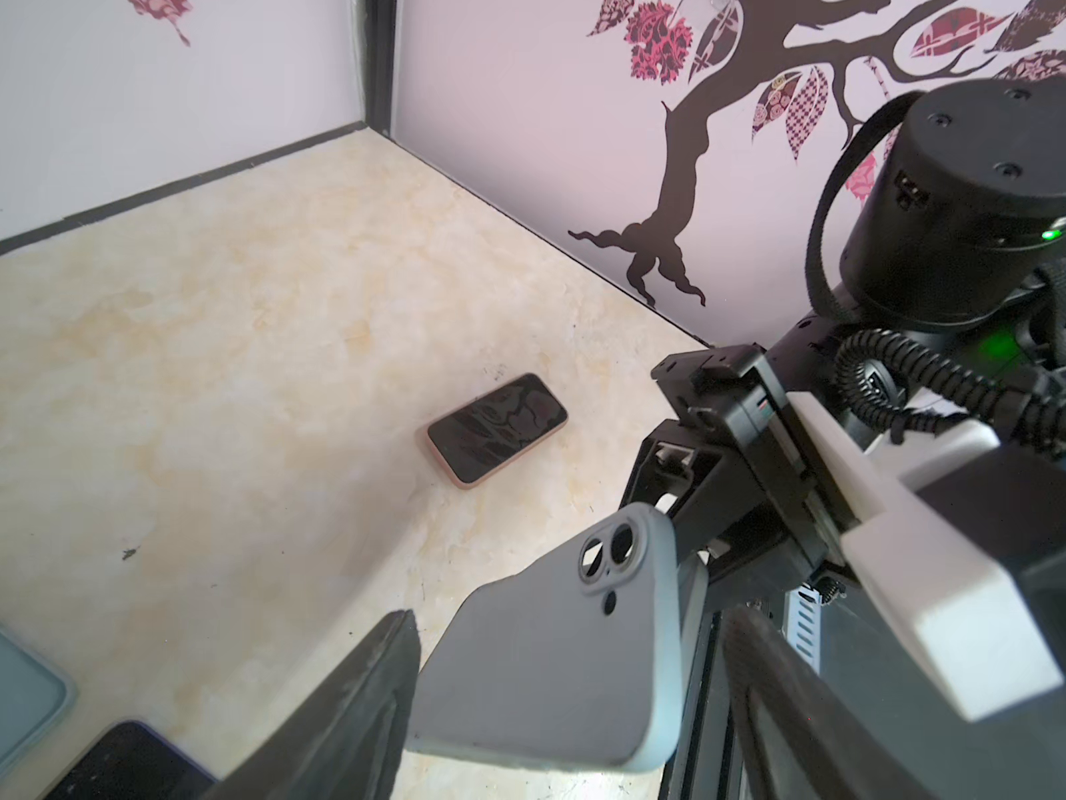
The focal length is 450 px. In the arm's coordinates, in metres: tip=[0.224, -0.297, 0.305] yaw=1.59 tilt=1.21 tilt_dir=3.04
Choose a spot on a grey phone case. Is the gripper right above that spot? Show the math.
Grey phone case: at (544, 691)
Spot straight below the gripper: (487, 708)
Gap right in the image ≈ 0.015 m
Gap up in the image ≈ 0.002 m
Image right, in the arm's axes = (cos(yaw), sin(yaw)) = (cos(1.59), sin(1.59)) = (-0.019, 1.000)
Image up, in the arm's axes = (-sin(yaw), cos(yaw)) = (-1.000, -0.019)
Move = gap right × image right + gap up × image up = 0.015 × (-0.019, 1.000) + 0.002 × (-1.000, -0.019) = (-0.002, 0.015) m
Target = tip + move = (0.224, -0.297) + (-0.002, 0.015) = (0.222, -0.282) m
Distance to move = √((-0.002)² + 0.015²) = 0.015 m
Lined up (within 0.02 m)? 0.015 < 0.02, so yes
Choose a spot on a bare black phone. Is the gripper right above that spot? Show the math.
Bare black phone: at (122, 763)
Spot straight below the gripper: (487, 708)
Gap right in the image ≈ -0.171 m
Gap up in the image ≈ -0.006 m
Image right, in the arm's axes = (cos(yaw), sin(yaw)) = (cos(1.59), sin(1.59)) = (-0.019, 1.000)
Image up, in the arm's axes = (-sin(yaw), cos(yaw)) = (-1.000, -0.019)
Move = gap right × image right + gap up × image up = -0.171 × (-0.019, 1.000) + (-0.006) × (-1.000, -0.019) = (0.009, -0.171) m
Target = tip + move = (0.224, -0.297) + (0.009, -0.171) = (0.233, -0.468) m
Distance to move = √(0.009² + (-0.171)²) = 0.171 m
Lined up (within 0.02 m)? 0.171 ≥ 0.02, so no
